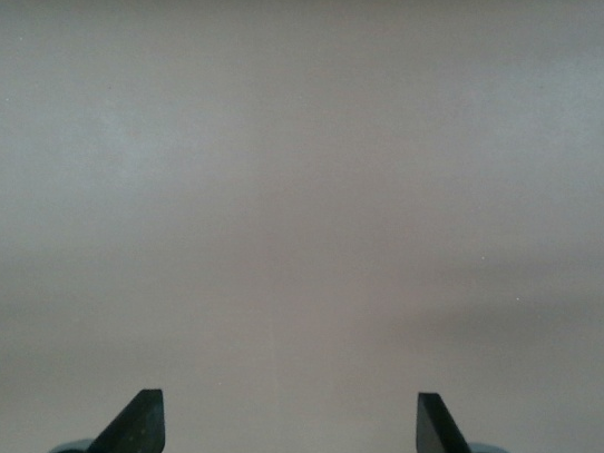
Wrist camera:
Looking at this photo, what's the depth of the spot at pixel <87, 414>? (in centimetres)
Somewhere near 63.4 cm.
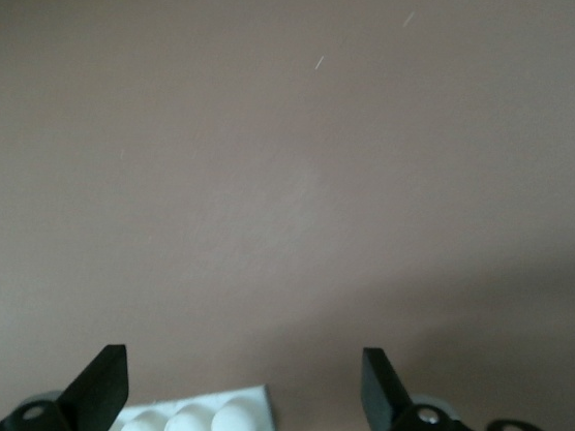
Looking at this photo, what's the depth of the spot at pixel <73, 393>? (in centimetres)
Somewhere near 11.5 cm.
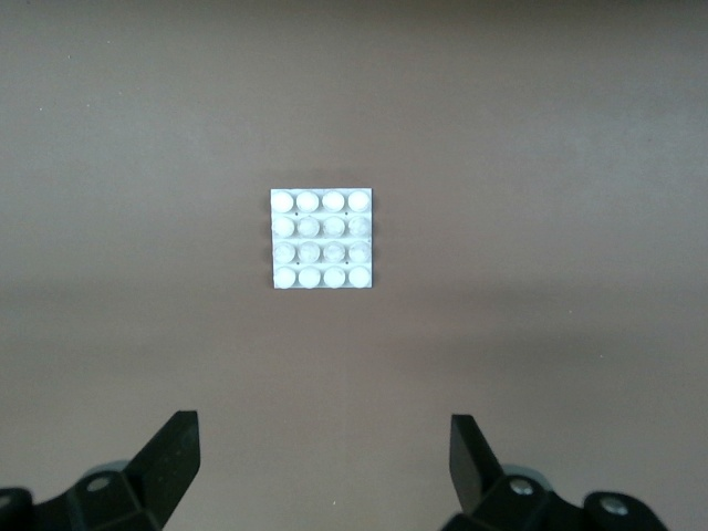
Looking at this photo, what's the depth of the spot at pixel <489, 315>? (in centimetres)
Somewhere near 57.0 cm.
